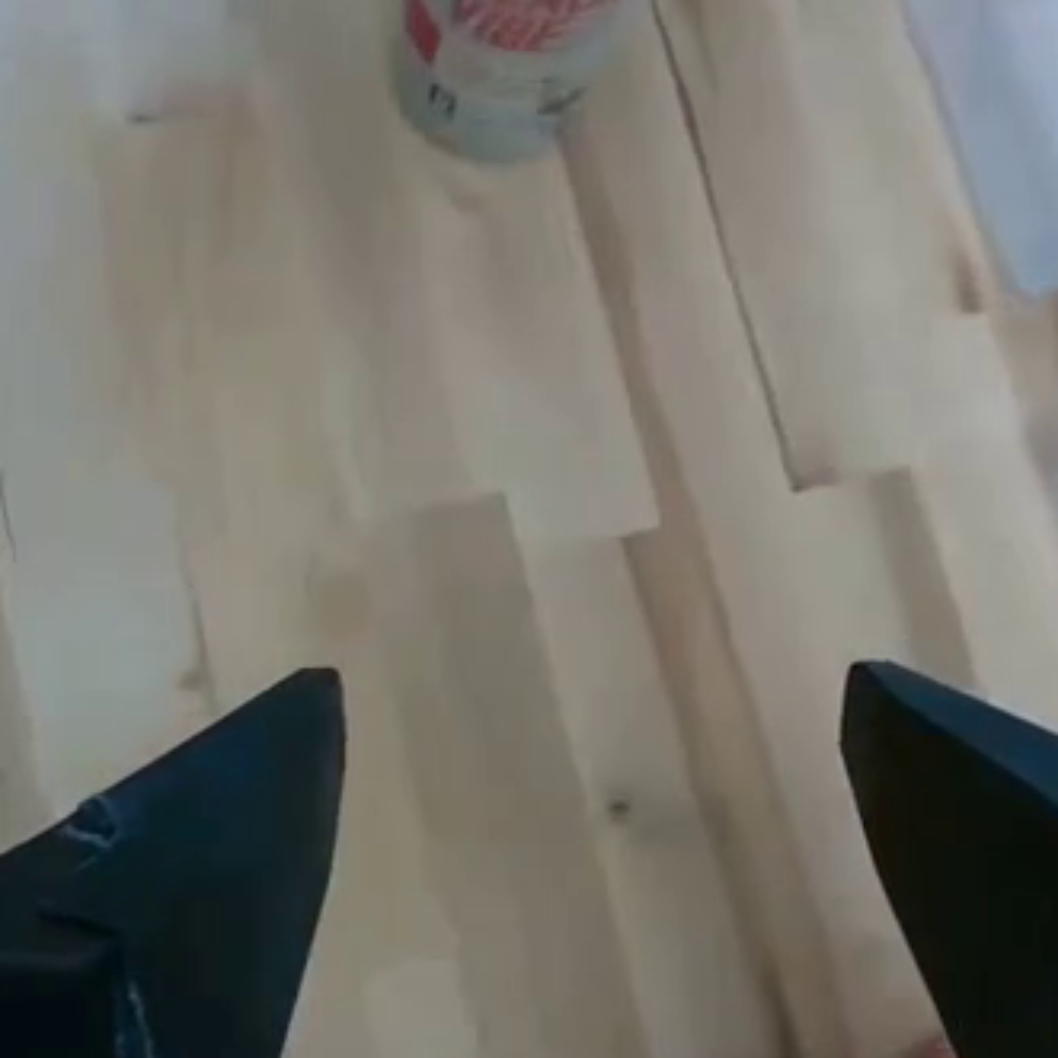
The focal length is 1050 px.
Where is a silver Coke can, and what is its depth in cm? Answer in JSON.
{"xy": [503, 49], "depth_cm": 27.2}
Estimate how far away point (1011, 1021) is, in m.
0.085
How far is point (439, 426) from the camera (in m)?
0.294
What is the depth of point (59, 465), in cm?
26.8
